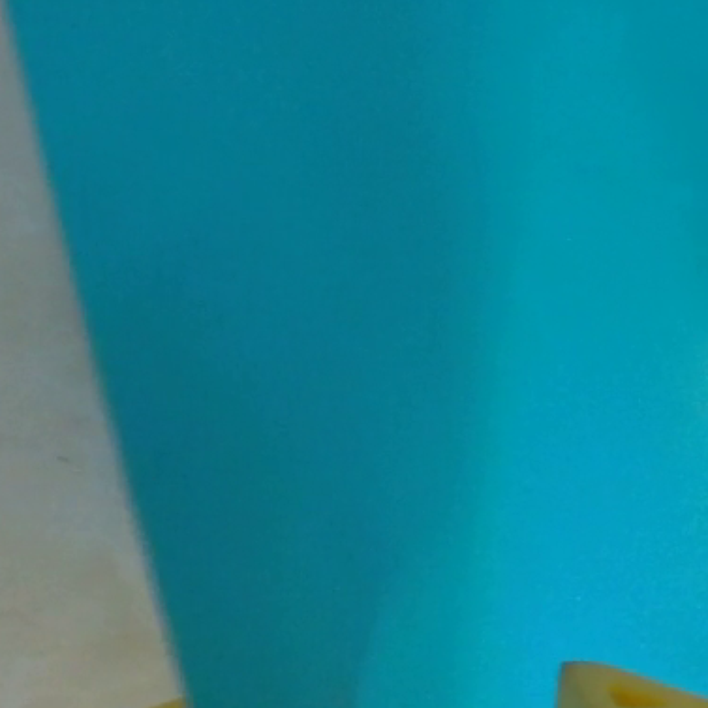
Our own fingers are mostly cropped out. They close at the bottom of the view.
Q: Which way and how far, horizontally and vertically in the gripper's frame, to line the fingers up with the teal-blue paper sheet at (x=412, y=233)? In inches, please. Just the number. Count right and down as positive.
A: -0.2, -1.9
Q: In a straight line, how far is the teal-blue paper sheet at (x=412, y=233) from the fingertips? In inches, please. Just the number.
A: 2.6
